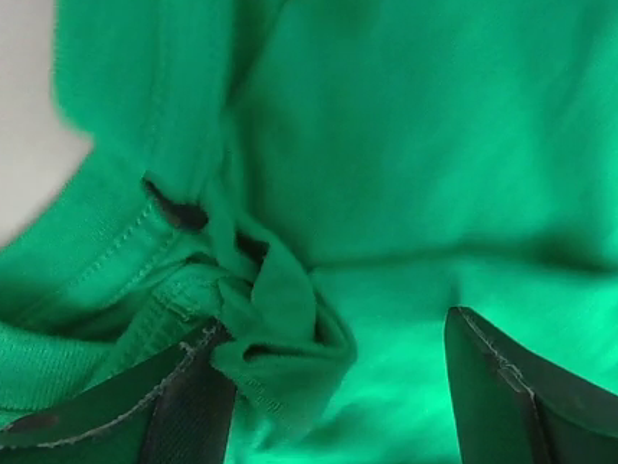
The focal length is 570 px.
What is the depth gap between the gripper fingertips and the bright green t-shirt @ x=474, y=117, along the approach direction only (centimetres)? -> 2.4 cm
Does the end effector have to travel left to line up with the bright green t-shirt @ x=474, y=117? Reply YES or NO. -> NO
